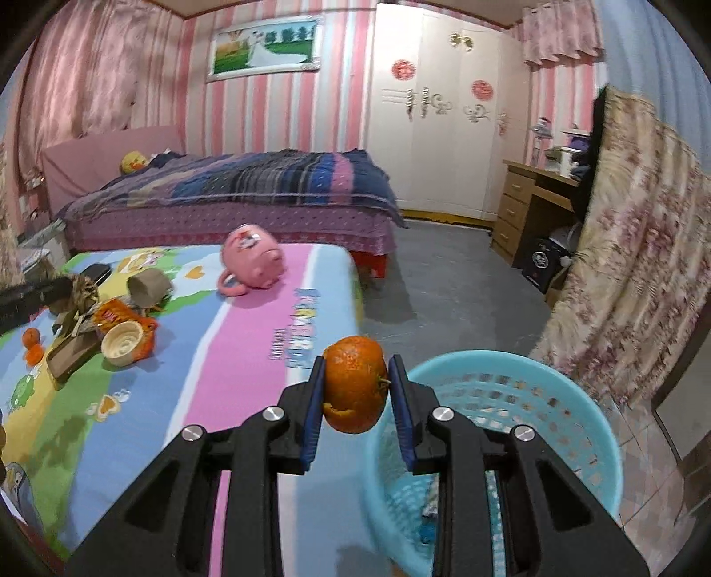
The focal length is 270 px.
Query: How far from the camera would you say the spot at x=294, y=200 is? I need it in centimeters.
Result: 102.5
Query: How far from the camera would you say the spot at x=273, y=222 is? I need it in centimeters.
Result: 106.6
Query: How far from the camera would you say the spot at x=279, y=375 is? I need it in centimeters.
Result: 24.1
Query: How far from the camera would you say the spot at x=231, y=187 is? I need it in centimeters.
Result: 102.1
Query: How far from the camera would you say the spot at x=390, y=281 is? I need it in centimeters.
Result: 143.8
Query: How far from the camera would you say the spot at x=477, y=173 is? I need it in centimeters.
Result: 224.5
